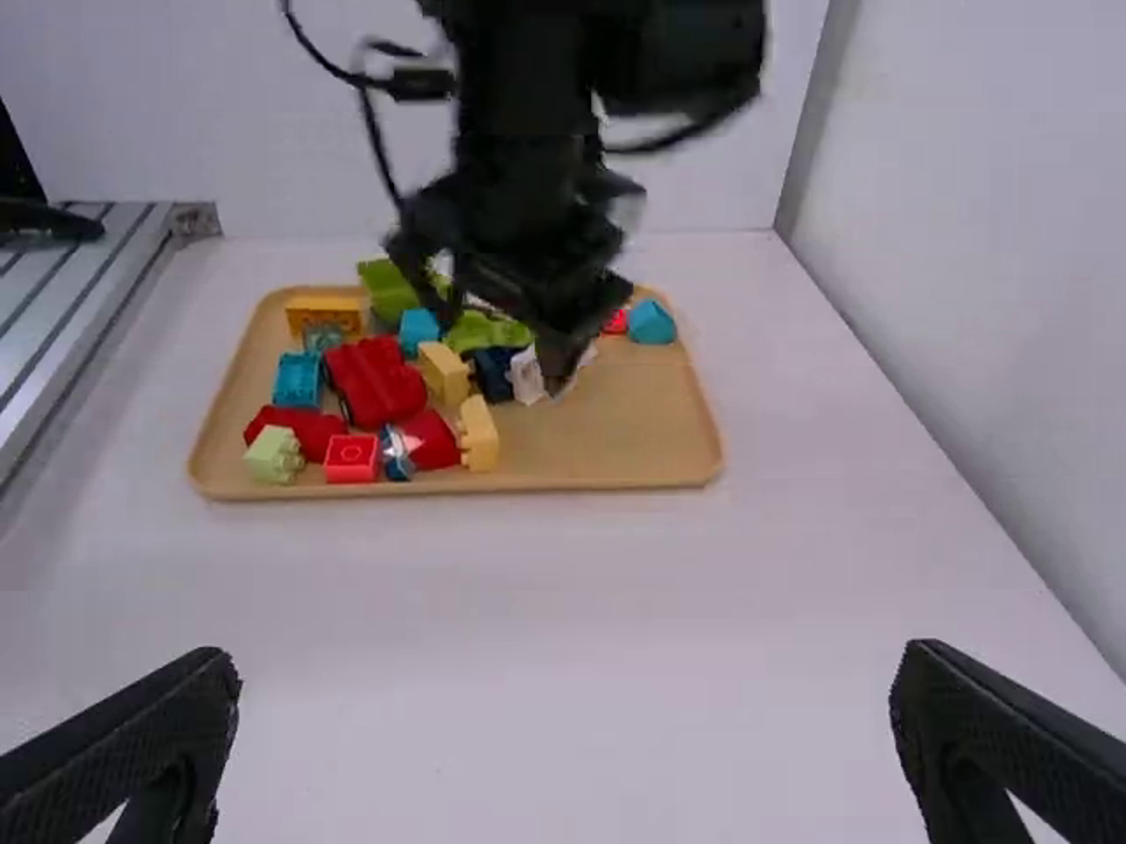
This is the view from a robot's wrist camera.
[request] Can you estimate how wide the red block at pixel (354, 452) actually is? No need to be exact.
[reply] 3 centimetres
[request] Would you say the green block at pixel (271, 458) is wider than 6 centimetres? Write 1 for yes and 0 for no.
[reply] 0
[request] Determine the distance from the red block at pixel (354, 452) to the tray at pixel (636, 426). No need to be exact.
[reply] About 21 centimetres, straight-line.
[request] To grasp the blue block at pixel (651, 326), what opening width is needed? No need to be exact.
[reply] roughly 4 centimetres
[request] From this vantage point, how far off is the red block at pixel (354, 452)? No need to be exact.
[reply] The red block at pixel (354, 452) sits about 47 centimetres away.
